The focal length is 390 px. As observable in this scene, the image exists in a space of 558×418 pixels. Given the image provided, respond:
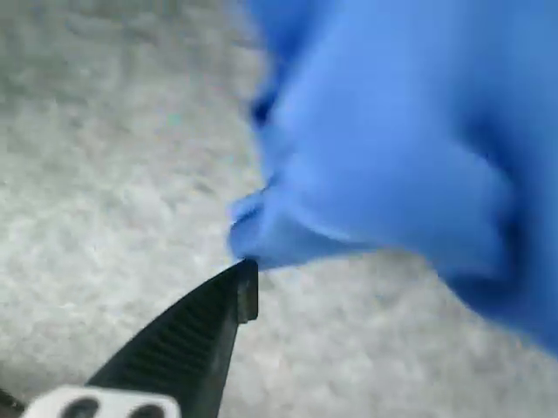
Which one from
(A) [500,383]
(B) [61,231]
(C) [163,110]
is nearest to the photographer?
(C) [163,110]

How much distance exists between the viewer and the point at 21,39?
0.382 feet

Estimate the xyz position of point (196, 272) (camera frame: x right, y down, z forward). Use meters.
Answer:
(-0.036, 0.025, 0.155)

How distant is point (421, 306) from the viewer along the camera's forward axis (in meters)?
0.160

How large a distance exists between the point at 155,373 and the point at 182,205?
0.229 feet

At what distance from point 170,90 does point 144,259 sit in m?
0.068

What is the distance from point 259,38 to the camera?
114 millimetres

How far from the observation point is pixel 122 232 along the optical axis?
148 millimetres

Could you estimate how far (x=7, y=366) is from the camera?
0.186m

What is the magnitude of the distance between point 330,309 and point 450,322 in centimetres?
5.0

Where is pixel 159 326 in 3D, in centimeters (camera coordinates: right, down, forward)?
(-3.1, 2.8, 9.6)

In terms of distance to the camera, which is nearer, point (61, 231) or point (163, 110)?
point (163, 110)

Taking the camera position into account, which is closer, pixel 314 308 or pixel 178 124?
pixel 178 124

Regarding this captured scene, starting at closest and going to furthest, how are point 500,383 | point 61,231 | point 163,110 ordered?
point 163,110
point 61,231
point 500,383

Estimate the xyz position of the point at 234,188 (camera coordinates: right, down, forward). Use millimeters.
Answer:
(-18, -7, 138)

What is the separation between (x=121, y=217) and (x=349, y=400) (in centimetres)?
13.4

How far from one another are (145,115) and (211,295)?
0.202 feet

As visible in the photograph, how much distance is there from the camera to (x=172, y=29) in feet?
0.375

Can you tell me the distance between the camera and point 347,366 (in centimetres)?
17.8

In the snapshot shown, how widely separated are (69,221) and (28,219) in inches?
0.61

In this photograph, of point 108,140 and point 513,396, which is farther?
point 513,396

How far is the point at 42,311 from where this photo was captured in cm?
16.8

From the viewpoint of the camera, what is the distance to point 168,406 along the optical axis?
0.233 ft
